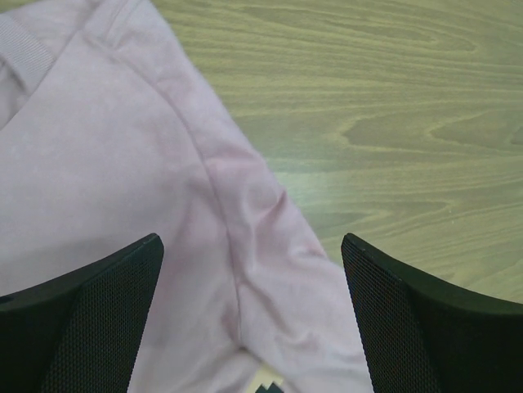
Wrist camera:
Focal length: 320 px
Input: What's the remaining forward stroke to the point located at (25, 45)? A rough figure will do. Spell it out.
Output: One hundred four millimetres
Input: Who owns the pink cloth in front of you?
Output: I can't tell who owns it from the image.
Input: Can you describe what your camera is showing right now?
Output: A pale pink piece of fabric with visible seams, possibly a garment, lies on a wood-grain surface. Two dark gripper fingers reach in from the lower left and lower right. The right side of the surface is mostly bare.
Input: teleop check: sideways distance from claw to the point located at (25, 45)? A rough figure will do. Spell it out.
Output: One hundred thirty-one millimetres to the left
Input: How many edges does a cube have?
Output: Twelve edges.
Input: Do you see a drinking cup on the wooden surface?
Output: No, there's no cup.
